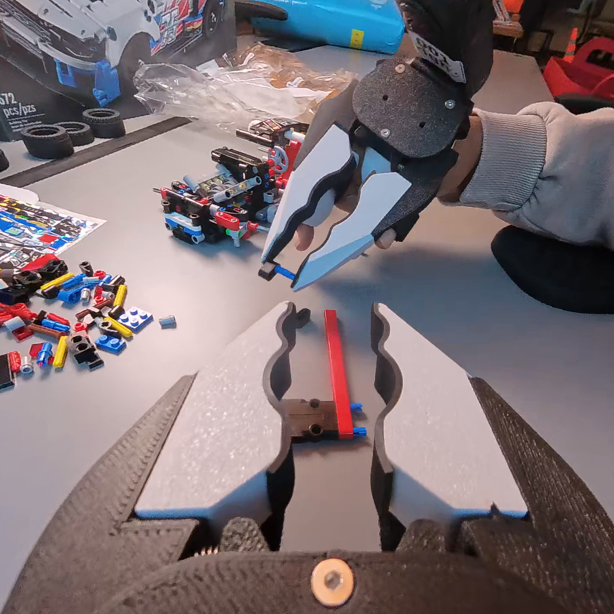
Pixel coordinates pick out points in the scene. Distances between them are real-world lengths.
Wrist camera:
Measured point to point, the spot at pixel (510,15) and the spot at pixel (162,476) are 399.9 cm apart.
In this image, the depth of the spot at pixel (523,188) is roughly 28.5 cm.
The depth of the spot at pixel (162,476) is 6.8 cm.
The distance of the spot at pixel (7,24) from the spot at pixel (82,202) is about 21.8 cm.
Looking through the camera, the spot at pixel (408,66) is about 23.6 cm away.
The spot at pixel (510,15) appears at a camera distance of 289.2 cm.
